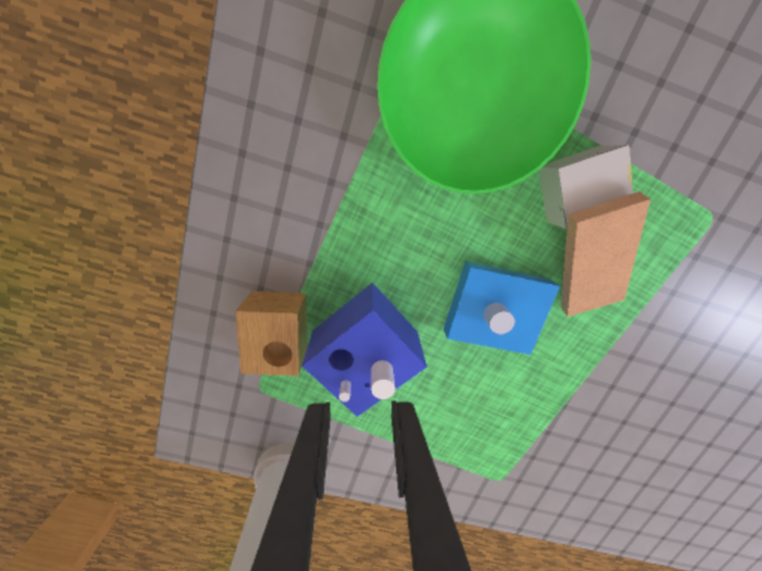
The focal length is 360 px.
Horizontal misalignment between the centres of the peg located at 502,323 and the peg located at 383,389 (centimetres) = 13.1
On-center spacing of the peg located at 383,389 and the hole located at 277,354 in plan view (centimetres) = 10.8
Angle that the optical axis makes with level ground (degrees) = 69
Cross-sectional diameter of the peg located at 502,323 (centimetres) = 2.6
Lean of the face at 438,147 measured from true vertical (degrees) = 62
